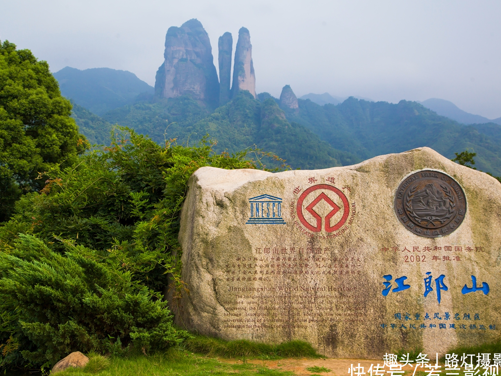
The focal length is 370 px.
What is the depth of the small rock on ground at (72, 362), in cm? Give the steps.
Edges: (52, 368), (89, 361)
True size ~ 35.5 cm
Apparent size = sqrt((89 - 52)**2 + (368 - 361)**2) = 38 px
Depth = focal length * true size / apparent size = 370 * 35.5 / 38 = 345.7 cm
